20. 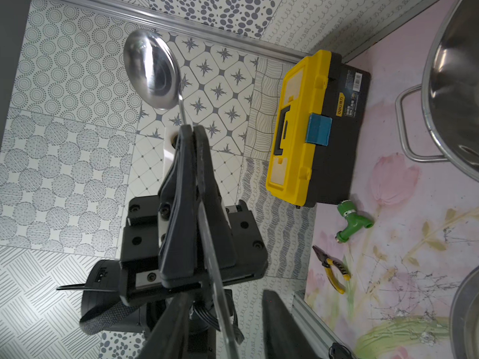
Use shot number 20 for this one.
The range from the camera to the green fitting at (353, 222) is 22 inches.
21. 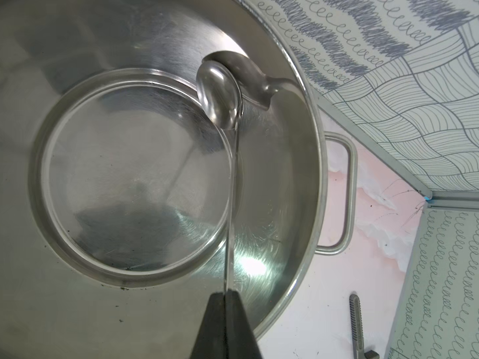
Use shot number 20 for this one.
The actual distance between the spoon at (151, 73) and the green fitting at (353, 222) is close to 21 inches.
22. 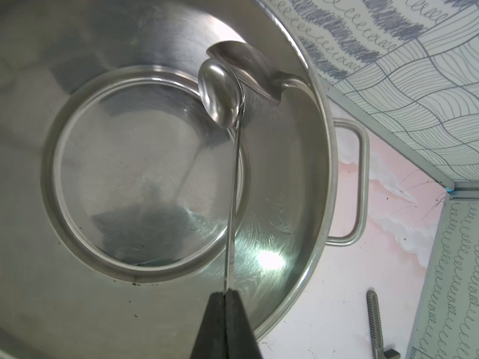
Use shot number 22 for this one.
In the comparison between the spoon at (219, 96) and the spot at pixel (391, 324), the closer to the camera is the spoon at (219, 96).
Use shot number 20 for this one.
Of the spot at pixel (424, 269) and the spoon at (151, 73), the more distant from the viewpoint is the spot at pixel (424, 269).
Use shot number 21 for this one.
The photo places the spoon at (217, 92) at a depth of 9 inches.
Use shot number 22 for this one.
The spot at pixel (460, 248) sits 20 inches from the camera.
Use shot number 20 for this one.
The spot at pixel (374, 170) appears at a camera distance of 21 inches.
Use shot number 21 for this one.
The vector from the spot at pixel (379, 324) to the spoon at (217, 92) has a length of 20 inches.
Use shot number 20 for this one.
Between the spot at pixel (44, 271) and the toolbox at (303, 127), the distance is 32 inches.
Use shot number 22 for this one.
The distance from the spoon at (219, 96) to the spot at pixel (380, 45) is 10 inches.
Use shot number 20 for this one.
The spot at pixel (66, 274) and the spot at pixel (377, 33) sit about 42 inches from each other.
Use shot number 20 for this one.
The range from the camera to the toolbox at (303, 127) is 22 inches.
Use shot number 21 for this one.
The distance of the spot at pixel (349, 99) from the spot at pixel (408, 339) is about 20 inches.
